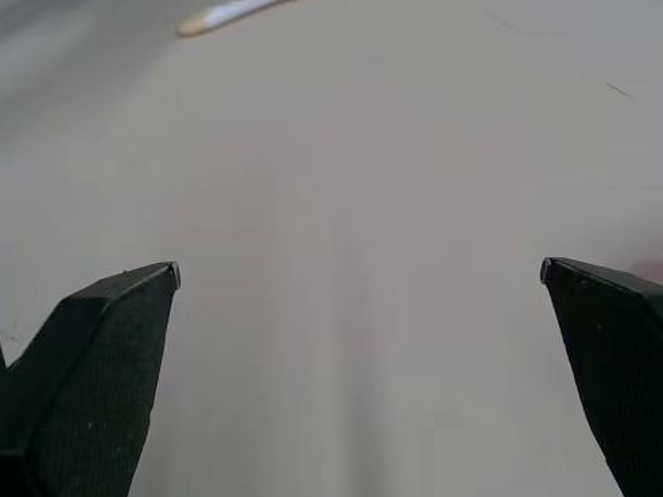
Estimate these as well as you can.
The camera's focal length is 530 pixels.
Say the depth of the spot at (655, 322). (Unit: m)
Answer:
0.069
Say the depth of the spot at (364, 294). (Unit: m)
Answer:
0.252
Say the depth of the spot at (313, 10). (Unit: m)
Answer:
0.432
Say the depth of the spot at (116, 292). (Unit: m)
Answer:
0.078
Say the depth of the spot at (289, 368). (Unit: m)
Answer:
0.230
